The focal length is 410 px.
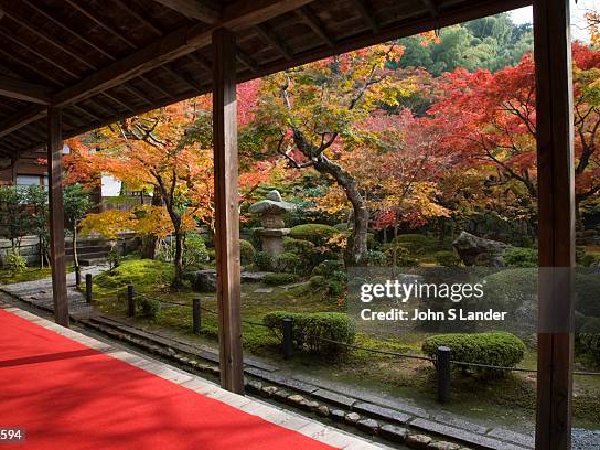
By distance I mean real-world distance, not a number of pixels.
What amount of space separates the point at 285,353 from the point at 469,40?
17289mm

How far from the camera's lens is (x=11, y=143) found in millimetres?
8103

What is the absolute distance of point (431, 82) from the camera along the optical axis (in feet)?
33.1

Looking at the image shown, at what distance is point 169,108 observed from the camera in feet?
30.0

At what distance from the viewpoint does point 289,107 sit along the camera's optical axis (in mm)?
8349

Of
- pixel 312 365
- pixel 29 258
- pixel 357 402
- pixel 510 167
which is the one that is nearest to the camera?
pixel 357 402

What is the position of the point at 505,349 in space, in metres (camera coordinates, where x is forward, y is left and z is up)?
(4.85, -2.37, -1.44)

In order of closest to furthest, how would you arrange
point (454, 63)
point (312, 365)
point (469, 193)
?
point (312, 365) → point (469, 193) → point (454, 63)

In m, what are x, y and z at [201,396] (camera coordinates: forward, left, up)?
(3.10, 0.75, -1.30)

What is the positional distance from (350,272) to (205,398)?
21.9ft

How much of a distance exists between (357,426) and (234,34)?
384 cm

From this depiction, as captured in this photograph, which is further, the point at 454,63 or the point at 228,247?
the point at 454,63

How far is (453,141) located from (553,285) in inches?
269

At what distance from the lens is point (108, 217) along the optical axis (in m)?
9.46

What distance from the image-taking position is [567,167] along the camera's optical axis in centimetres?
223

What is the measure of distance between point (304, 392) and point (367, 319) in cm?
310

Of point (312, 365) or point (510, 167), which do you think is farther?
point (510, 167)

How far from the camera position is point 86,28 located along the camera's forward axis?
3984 millimetres

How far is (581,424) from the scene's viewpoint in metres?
4.11

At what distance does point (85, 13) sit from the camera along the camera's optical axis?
365 centimetres

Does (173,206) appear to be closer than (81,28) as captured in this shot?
No

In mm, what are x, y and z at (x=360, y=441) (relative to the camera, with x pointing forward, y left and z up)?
(2539, -366, -1328)

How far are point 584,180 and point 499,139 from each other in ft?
5.65
